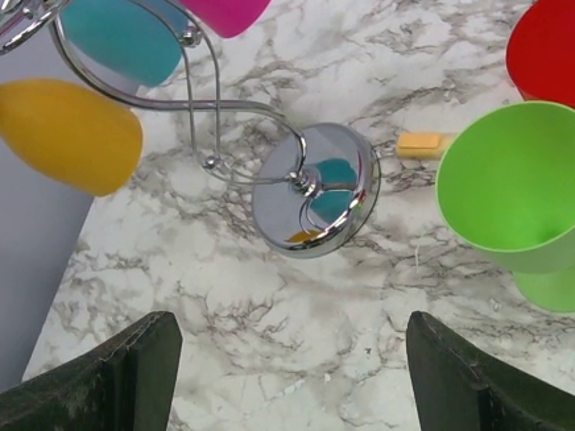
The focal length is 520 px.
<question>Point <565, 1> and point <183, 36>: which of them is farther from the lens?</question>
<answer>point <183, 36></answer>
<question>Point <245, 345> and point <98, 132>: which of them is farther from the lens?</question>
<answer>point <245, 345></answer>
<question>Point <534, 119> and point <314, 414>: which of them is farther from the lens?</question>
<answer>point <314, 414></answer>
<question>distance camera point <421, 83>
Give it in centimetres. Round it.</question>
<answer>52 centimeters</answer>
